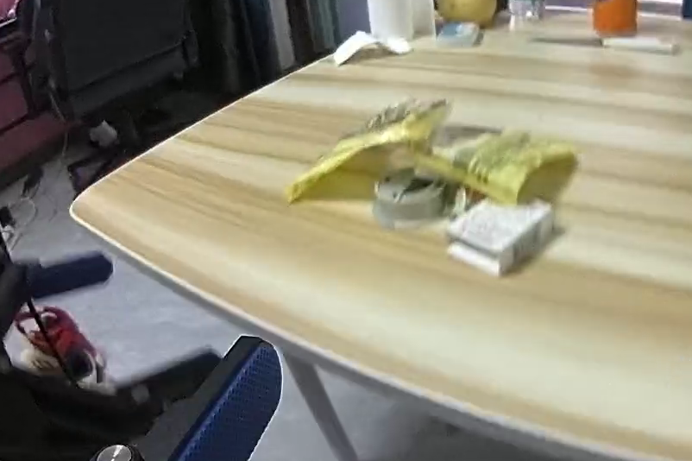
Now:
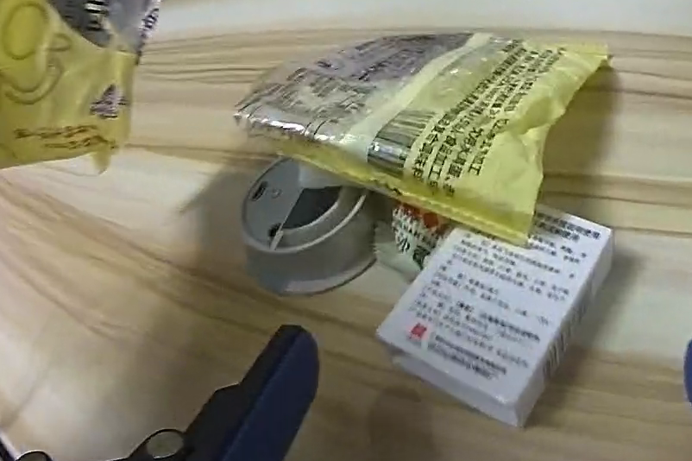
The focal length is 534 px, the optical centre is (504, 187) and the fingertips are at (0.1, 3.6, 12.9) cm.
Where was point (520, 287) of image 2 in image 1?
[508, 220]
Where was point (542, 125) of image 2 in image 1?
[530, 165]
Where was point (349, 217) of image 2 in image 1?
[434, 195]
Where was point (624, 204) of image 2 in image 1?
[567, 210]
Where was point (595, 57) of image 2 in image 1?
[570, 150]
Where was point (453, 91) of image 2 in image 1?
[490, 146]
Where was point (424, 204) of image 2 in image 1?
[473, 184]
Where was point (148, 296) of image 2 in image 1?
[296, 221]
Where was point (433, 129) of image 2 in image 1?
[482, 155]
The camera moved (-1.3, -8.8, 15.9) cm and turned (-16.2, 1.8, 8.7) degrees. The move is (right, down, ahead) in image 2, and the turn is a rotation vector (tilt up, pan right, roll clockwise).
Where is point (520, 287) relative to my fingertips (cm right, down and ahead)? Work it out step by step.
Same point in image 1: (508, 220)
Lens distortion: small
Corrected for the turn = (508, 220) rotated by (16.2, -1.8, -8.7) degrees = (484, 68)
Parallax in y = 68 − 287 = -219 px
Pixels from centre = 68 − 187 = -119 px
Depth = (focal length × move down − pixels from centre × move ahead) / parallax = (534 × (-8.8) − (-119) × 15.9) / (-219) = (-4699.2 − (-1892.1)) / (-219) = -2807.1 / (-219) = 12.8 cm
Right of the camera = (x − centre x) × depth / focal length = (520 − 504) × 12.8 / 534 = 0.4 cm
Down from the camera = (y − centre y) × depth / focal length = (287 − 187) × 12.8 / 534 = 2.4 cm
Offset = (right, down, depth) − fingertips = (0.4, 2.4, 12.8) − (0.1, 3.6, 12.9) = (0.3, -1.2, -0.1) cm
Is that point where the fingertips would close? maybe
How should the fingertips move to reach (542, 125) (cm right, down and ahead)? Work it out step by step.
Same point in image 1: (530, 165)
Lens distortion: small
Corrected for the turn = (530, 165) rotated by (16.2, -1.8, -8.7) degrees = (498, 6)
Parallax in y = 6 − 125 = -119 px
Pixels from centre = 6 − 187 = -181 px
Depth = (focal length × move down − pixels from centre × move ahead) / parallax = (534 × (-8.8) − (-181) × 15.9) / (-119) = (-4699.2 − (-2877.9)) / (-119) = -1821.3 / (-119) = 15.3 cm
Right of the camera = (x − centre x) × depth / focal length = (542 − 504) × 15.3 / 534 = 1.1 cm
Down from the camera = (y − centre y) × depth / focal length = (125 − 187) × 15.3 / 534 = -1.8 cm
Offset = (right, down, depth) − fingertips = (1.1, -1.8, 15.3) − (0.1, 3.6, 12.9) = (1.0, -5.4, 2.4) cm
Is that point where the fingertips would close? no
